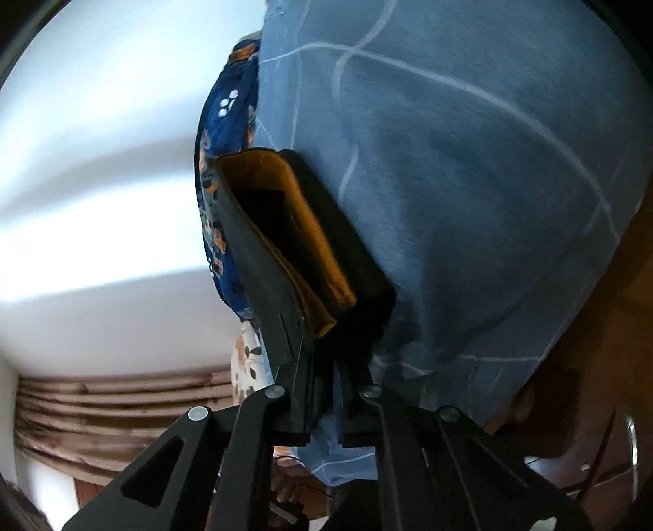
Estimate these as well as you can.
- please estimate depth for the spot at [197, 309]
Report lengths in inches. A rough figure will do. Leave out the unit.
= 39
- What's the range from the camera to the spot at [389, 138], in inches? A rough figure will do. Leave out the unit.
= 3
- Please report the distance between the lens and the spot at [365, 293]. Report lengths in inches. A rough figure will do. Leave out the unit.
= 4
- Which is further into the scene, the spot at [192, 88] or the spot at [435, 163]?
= spot at [192, 88]
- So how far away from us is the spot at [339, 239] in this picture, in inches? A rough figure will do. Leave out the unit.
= 5
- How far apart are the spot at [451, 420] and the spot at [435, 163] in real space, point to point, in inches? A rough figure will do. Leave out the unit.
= 3
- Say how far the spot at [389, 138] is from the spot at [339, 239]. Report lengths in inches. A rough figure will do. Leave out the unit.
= 2
